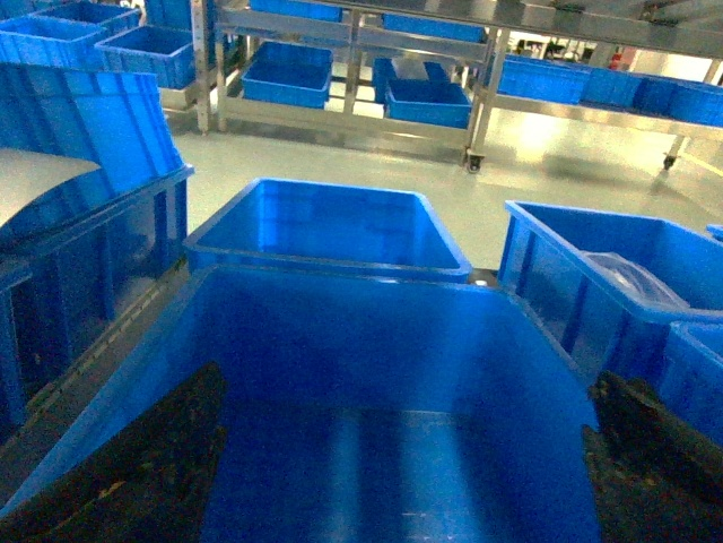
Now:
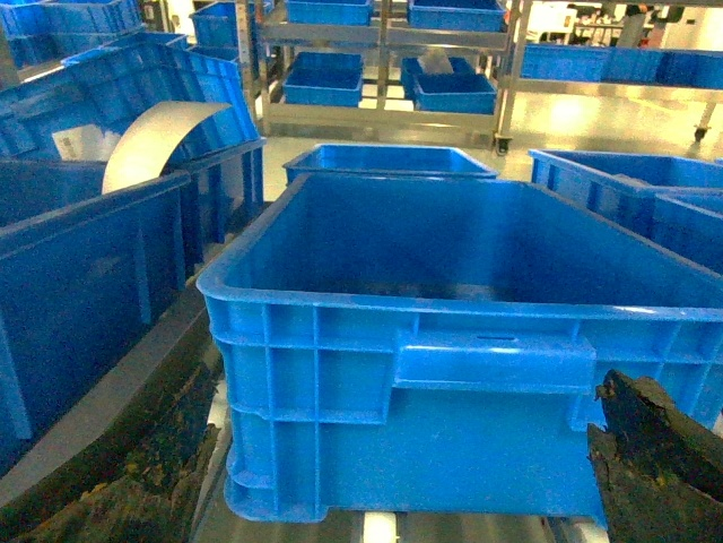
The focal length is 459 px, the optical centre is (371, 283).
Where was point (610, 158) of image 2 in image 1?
[596, 216]
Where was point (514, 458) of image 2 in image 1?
out of view
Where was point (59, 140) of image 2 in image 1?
out of view
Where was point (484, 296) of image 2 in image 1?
[440, 433]
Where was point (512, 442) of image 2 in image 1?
out of view
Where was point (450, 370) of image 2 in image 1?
out of view
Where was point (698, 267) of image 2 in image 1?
out of view
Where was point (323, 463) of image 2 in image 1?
out of view
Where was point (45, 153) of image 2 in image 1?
out of view
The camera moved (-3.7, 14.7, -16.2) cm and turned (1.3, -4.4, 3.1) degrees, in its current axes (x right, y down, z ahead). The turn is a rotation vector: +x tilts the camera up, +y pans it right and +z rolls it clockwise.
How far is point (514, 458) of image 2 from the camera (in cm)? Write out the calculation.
Same point in image 1: out of view, so can't triangulate
Depth by eye ≈ 27.5 cm
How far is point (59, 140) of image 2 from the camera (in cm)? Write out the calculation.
Same point in image 1: out of view, so can't triangulate
Depth by eye ≈ 63.1 cm
